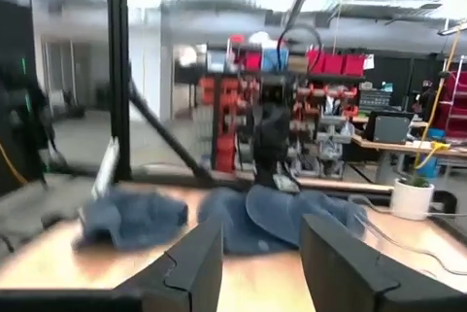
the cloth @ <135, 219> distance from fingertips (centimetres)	44.7
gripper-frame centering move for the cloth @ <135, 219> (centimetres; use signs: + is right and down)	-16.6, 19.9
